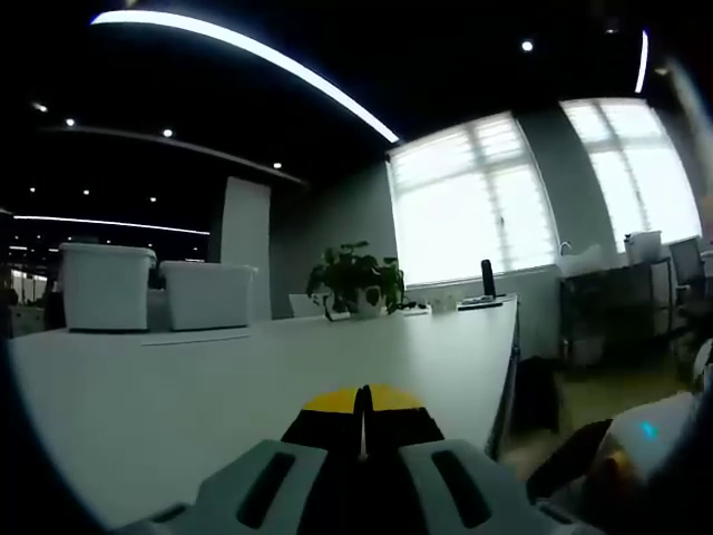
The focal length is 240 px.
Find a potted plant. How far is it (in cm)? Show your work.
Position in the image: (360, 283)
Edge pixels: (308, 285), (402, 274)
Apparent span = √((402 − 308)² + (285 − 274)²) = 95 px
Physical span ≈ 40.1 cm
Distance = focal length × physical span ÷ apparent span = 240 × 40.1 ÷ 95 = 101.3 cm
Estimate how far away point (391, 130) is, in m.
2.263
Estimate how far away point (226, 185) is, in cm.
264.3
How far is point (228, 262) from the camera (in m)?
2.580
